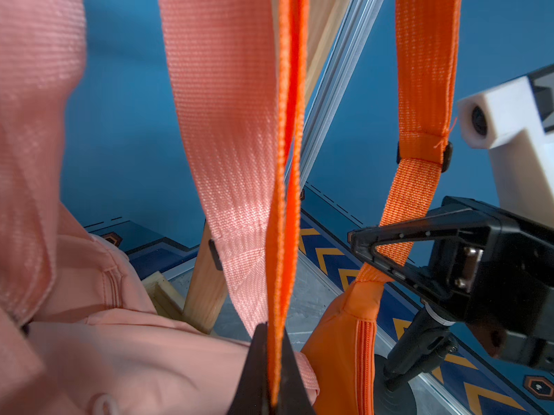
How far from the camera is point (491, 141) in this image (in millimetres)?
140

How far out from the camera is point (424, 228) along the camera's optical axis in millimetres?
158

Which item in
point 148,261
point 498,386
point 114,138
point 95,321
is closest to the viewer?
point 95,321

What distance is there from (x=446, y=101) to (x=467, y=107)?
0.095 ft

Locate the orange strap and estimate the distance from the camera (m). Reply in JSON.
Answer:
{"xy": [414, 193], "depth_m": 0.168}

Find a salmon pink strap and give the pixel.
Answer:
(226, 143)

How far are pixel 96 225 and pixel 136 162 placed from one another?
105 mm

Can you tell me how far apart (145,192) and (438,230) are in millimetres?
373

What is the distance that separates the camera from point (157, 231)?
0.422 metres

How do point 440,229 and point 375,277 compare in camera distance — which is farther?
point 375,277

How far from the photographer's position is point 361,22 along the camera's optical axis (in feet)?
1.483

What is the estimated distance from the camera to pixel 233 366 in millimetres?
283

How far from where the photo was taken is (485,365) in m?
0.483

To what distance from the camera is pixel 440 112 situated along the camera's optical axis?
0.144 m

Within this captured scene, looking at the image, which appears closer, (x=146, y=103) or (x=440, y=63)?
(x=440, y=63)

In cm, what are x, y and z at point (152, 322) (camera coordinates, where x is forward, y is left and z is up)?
(26.9, 14.5, -12.5)

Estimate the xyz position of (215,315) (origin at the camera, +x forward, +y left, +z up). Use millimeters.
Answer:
(305, 81, -132)

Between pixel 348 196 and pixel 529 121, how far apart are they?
1.519 ft

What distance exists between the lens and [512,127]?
0.131 m
